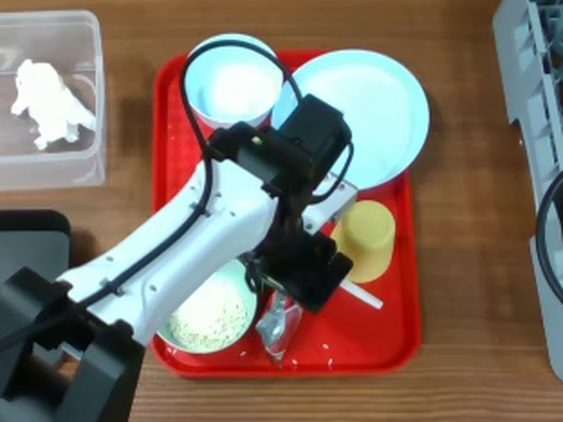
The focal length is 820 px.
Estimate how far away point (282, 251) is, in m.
0.739
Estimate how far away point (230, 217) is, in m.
0.564
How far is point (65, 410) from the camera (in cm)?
47.8
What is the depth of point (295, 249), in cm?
75.7
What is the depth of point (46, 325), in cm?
51.5
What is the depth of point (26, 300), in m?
0.474
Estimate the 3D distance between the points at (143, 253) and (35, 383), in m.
0.105
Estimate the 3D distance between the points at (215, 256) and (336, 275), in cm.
25.1
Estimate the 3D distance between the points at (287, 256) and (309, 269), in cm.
2.9
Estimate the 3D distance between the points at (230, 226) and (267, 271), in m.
0.220
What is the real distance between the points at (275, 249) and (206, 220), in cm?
18.3
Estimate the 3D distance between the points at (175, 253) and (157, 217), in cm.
3.3
